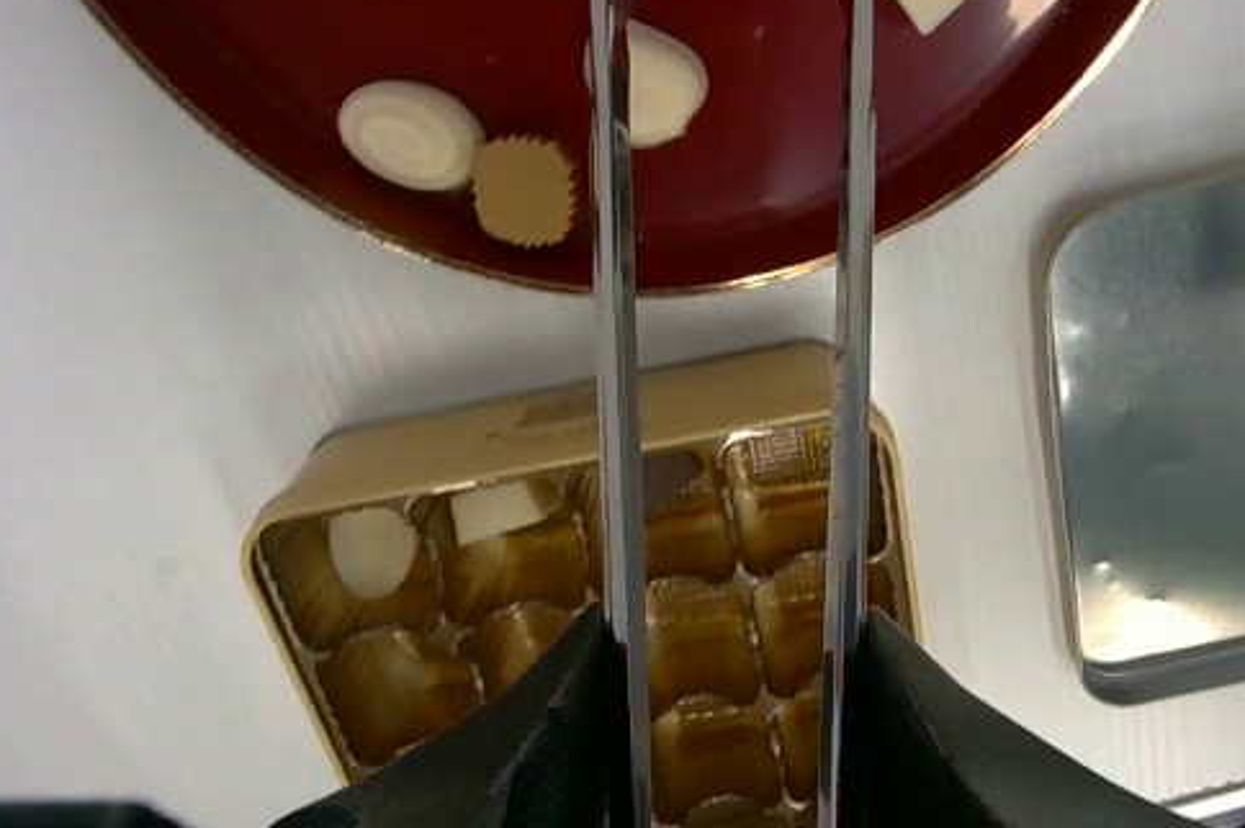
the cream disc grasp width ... 4 cm.
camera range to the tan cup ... 27 cm.
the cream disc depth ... 26 cm.
